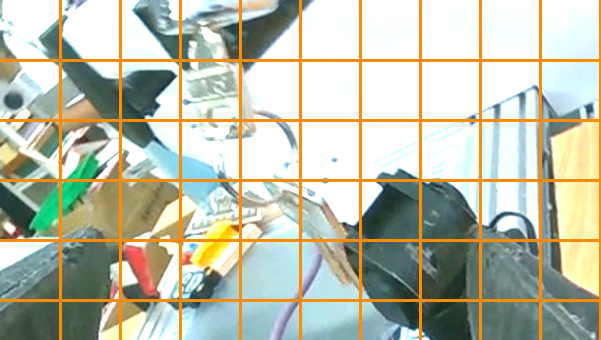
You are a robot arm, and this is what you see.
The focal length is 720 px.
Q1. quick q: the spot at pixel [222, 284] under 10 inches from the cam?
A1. No.

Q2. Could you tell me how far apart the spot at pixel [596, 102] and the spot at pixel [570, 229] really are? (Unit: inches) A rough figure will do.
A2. 8 inches.

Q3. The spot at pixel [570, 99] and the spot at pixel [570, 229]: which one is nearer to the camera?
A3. The spot at pixel [570, 229].

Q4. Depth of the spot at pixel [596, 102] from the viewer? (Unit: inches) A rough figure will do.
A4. 28 inches.

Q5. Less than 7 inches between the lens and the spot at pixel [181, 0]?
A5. Yes.

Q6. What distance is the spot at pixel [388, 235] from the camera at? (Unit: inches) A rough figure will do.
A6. 18 inches.

